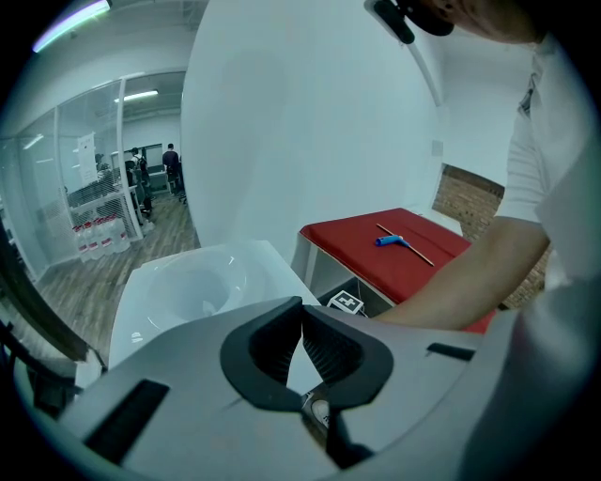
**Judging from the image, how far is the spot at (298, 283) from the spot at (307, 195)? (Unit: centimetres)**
39.2 cm.

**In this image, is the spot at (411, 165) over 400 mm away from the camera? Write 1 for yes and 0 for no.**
1

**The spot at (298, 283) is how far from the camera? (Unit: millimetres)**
243 mm.

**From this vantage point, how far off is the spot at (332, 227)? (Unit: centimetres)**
62.9 cm.

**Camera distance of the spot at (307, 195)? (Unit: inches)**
21.6 in.

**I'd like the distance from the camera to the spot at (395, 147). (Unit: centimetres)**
74.8 cm.

